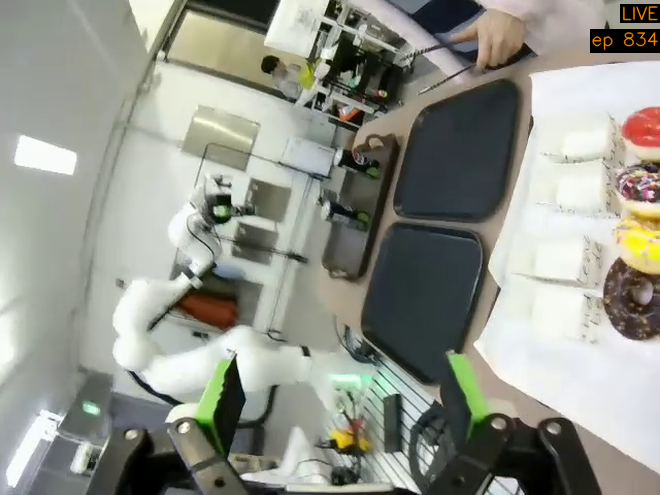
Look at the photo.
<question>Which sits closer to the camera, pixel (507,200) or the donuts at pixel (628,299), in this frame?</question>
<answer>the donuts at pixel (628,299)</answer>
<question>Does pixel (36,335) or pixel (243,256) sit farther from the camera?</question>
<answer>pixel (243,256)</answer>
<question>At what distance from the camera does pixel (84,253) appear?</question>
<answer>approx. 2.90 metres</answer>
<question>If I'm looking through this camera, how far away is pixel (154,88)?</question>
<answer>approx. 3.04 metres</answer>
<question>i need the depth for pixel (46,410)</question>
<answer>approx. 2.50 metres</answer>
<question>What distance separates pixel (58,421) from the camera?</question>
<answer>approx. 2.54 metres</answer>
